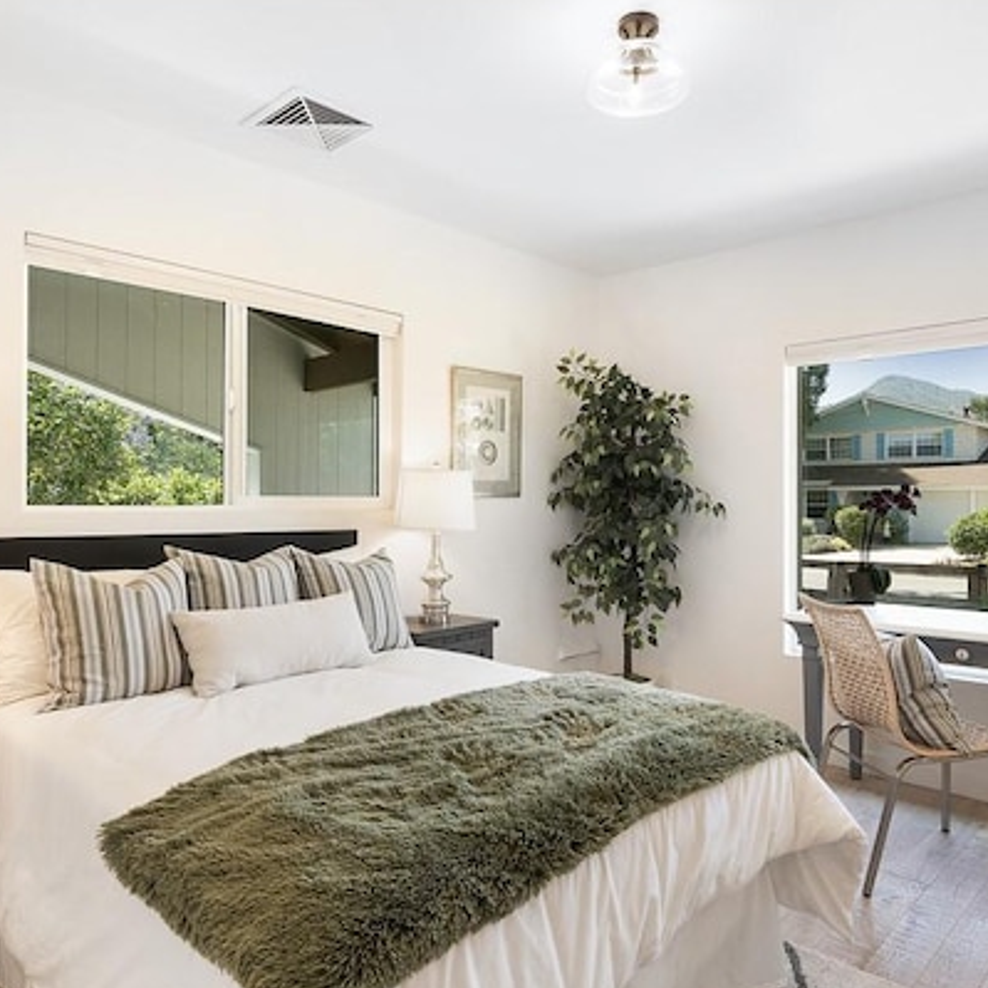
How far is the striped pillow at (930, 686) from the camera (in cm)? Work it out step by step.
Edge pixels: (911, 634), (940, 750)
True span ≈ 38.7 cm
Span in the image = √((940 - 911)² + (750 - 634)²) = 120 px
Focal length ≈ 850 px
Distance from the camera = focal length · true span / span in the image = 850 · 38.7 / 120 = 274.1 cm
